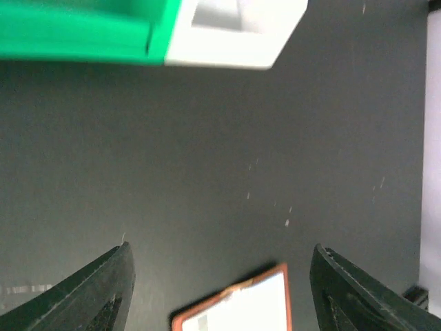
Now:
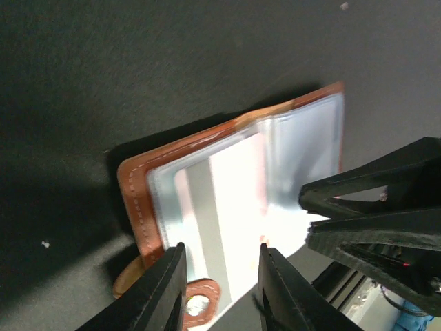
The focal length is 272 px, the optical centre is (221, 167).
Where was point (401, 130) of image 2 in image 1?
hidden
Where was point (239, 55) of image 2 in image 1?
[224, 265]
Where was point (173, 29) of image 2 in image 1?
[196, 264]
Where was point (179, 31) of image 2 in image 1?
[199, 264]
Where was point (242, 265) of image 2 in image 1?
out of view
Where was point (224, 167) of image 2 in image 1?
[214, 317]
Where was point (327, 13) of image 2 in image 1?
[274, 230]
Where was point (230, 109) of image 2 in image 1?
[219, 288]
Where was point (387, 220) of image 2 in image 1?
out of view
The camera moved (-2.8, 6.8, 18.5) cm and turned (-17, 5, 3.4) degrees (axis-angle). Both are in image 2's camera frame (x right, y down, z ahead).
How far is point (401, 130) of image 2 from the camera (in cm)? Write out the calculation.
Same point in image 1: hidden, so can't triangulate
Depth by eye ≈ 33.4 cm
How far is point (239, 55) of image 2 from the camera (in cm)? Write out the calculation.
Same point in image 1: (224, 265)
Lens distortion: small
With the camera's turn undone = (224, 265) rotated by (17, -5, -3.4) degrees = (204, 181)
Disparity in y = 181 - 55 = 126 px
Pixels from centre = 181 - 167 = 14 px
Depth = (focal length * move down - pixels from centre * move ahead) / disparity = (272 * 6.8 - 14 * 18.5) / 126 = (1849.6 - 259) / 126 = 1590.6 / 126 = 12.6 cm
